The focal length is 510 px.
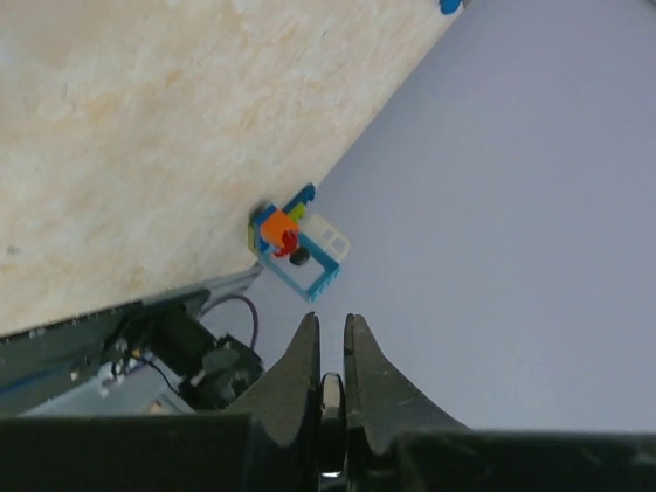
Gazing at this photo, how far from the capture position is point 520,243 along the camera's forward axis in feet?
2.644

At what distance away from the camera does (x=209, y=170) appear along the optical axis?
16.70 inches

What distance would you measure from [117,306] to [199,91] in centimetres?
24.3

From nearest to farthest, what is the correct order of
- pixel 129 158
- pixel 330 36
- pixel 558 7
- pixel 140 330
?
pixel 129 158 → pixel 330 36 → pixel 140 330 → pixel 558 7

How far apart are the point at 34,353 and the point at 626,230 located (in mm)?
801

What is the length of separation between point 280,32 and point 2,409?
367 millimetres

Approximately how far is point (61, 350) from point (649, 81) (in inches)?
34.13

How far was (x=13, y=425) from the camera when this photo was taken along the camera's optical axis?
33 mm

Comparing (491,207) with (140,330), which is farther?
(491,207)

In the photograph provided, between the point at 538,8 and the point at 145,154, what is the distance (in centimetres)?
71.9

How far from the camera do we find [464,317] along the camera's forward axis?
0.823 meters

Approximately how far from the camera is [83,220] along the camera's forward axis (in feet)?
1.056

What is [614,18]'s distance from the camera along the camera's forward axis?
77.5cm

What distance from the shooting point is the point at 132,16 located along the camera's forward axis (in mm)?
235

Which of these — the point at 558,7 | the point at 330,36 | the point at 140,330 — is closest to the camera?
the point at 330,36

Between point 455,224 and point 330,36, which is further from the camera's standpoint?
point 455,224

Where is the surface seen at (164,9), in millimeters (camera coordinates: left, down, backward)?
(80, -115, -249)

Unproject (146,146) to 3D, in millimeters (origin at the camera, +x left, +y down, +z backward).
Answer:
(114, -62, -321)

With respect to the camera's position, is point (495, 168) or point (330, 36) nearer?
point (330, 36)

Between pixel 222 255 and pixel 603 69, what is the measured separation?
645 mm

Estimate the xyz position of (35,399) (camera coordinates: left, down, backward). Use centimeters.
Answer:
(26.0, 13.6, -44.5)

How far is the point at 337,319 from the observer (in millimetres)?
866

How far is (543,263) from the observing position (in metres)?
0.800
